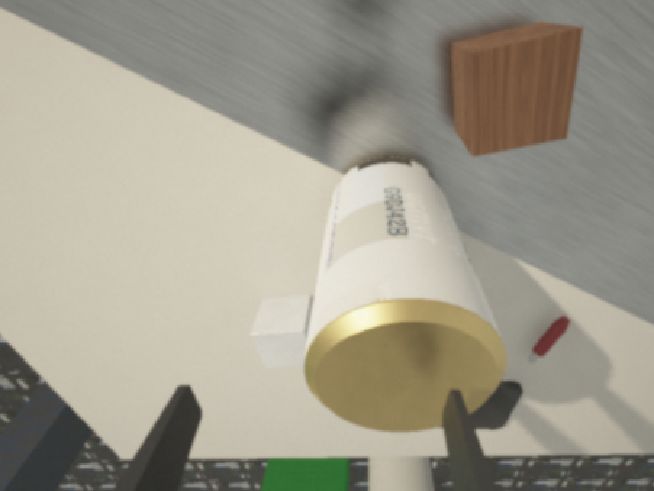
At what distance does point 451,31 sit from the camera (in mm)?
163

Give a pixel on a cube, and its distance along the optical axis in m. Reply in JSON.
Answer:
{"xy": [515, 86], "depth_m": 0.136}

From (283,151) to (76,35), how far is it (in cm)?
9.9

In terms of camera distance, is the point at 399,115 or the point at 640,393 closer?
the point at 399,115

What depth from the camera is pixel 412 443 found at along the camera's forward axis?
0.353m

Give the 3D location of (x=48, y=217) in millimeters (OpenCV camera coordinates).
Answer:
(-166, -15, 236)

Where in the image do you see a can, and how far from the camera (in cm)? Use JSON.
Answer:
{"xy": [398, 304], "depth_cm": 9.5}

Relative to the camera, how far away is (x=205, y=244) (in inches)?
9.30

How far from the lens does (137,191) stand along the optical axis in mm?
221

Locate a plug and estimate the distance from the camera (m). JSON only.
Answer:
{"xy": [550, 338], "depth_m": 0.243}

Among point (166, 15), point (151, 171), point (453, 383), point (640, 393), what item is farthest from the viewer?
point (640, 393)

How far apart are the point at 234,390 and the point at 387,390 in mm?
250

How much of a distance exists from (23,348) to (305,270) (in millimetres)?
251

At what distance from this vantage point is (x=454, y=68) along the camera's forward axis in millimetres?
165

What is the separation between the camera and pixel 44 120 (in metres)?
0.204

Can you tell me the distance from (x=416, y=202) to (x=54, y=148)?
0.639 ft

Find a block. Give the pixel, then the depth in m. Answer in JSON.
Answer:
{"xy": [283, 330], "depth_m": 0.225}

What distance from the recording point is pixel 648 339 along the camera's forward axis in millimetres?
247

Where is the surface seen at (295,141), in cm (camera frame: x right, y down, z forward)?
(-1.5, -5.3, 19.5)

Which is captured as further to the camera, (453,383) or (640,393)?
(640,393)

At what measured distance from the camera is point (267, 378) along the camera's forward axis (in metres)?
0.308
